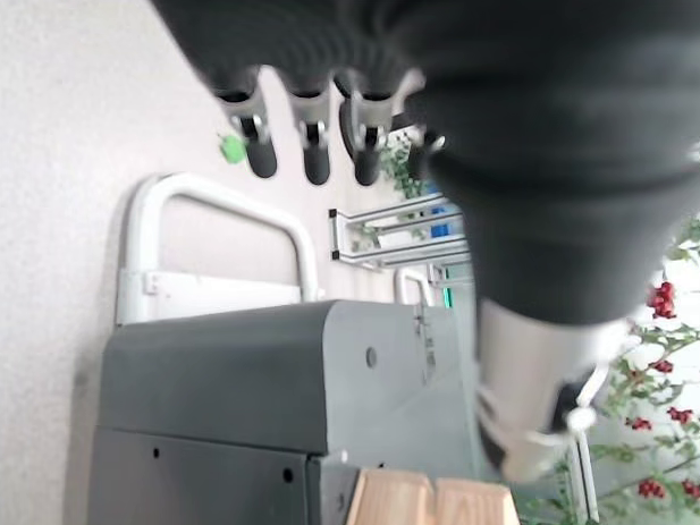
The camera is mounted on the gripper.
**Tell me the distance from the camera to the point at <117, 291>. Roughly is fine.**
Close to 537 millimetres.

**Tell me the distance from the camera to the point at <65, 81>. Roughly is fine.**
Close to 547 millimetres.

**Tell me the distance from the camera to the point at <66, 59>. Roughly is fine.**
Close to 556 millimetres.

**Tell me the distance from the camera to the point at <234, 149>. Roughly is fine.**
Close to 821 millimetres.

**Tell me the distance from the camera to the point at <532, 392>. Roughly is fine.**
Close to 78 millimetres.

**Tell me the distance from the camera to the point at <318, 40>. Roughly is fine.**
Close to 76 millimetres.

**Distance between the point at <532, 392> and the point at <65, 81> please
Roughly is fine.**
Straight line: 717 millimetres.

